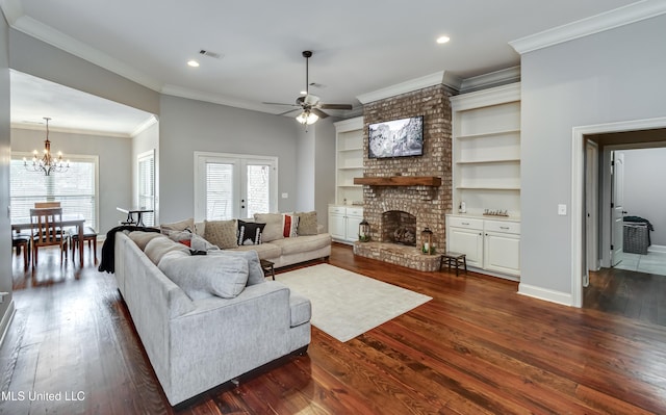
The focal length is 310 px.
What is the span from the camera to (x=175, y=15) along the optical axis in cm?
335

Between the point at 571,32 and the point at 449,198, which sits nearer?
the point at 571,32

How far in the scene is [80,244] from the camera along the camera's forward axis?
5.39m

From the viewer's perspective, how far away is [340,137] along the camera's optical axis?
7.88 m

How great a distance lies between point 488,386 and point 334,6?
3653 millimetres

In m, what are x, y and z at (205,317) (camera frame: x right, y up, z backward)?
(-0.83, -0.72, -2.04)

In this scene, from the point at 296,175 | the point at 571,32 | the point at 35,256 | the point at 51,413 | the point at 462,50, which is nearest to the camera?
the point at 51,413

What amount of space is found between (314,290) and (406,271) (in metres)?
1.74

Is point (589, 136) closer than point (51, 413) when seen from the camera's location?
No

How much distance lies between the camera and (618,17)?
10.9 feet

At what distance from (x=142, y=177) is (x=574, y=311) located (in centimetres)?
852

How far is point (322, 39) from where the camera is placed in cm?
390

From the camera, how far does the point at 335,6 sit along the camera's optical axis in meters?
3.20

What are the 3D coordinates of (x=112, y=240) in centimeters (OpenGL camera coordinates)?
(-300, -45, -425)

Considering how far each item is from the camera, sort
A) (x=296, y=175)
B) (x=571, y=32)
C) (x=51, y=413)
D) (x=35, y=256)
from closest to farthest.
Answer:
(x=51, y=413), (x=571, y=32), (x=35, y=256), (x=296, y=175)

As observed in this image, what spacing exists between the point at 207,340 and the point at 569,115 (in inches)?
176

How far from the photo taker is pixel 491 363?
2535 mm

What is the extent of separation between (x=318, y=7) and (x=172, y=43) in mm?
2074

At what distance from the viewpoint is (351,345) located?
9.26 ft

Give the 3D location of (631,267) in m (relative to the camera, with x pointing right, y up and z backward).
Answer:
(5.12, -1.04, -5.36)

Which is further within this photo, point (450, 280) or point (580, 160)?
point (450, 280)

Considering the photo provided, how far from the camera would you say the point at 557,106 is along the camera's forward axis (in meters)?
3.82

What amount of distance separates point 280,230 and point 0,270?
345 cm
